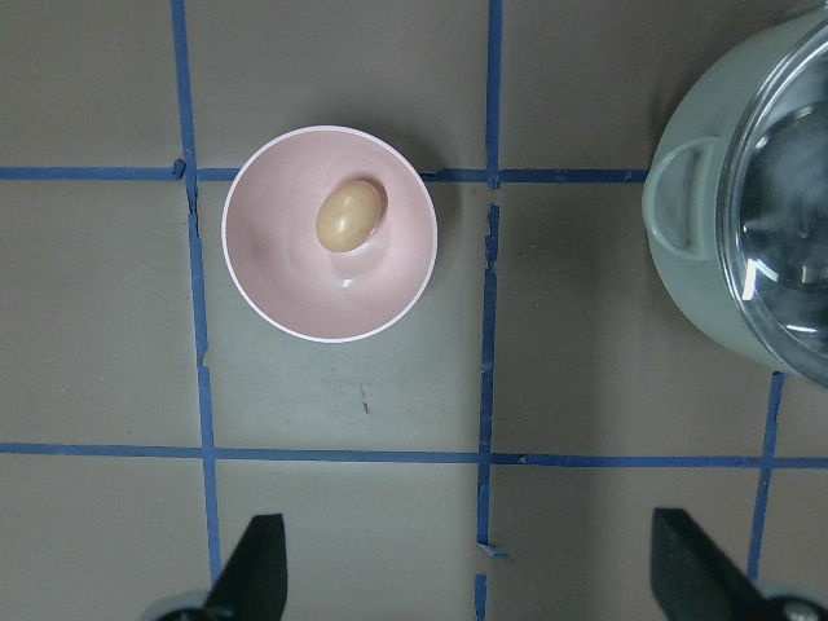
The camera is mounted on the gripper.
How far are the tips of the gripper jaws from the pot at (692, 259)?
About 27.4 cm
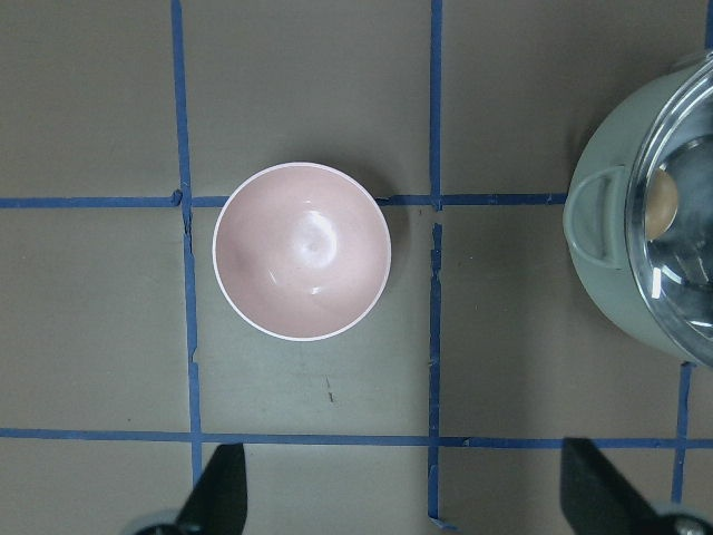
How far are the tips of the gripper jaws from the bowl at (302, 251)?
About 34.4 cm
